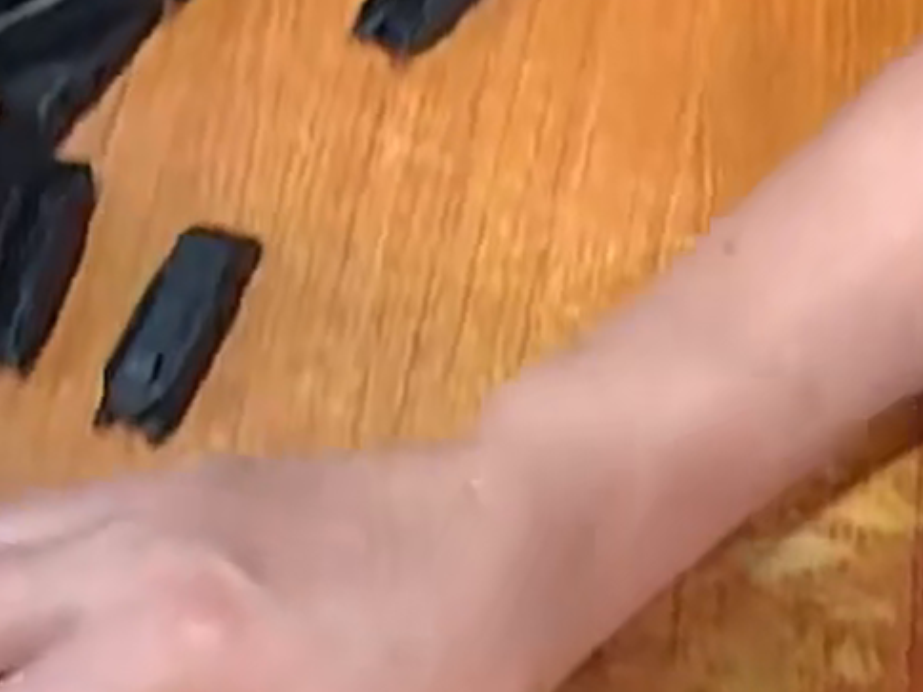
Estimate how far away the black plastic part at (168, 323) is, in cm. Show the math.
Opposite edges: (230, 229), (126, 434)
True size ≈ 6.3 cm
Size in pixels = sqrt((230 - 126)^2 + (434 - 229)^2) = 230 px
Focal length ≈ 1510 px
Distance from the camera = focal length * true size / size in pixels = 1510 * 6.3 / 230 = 41.4 cm
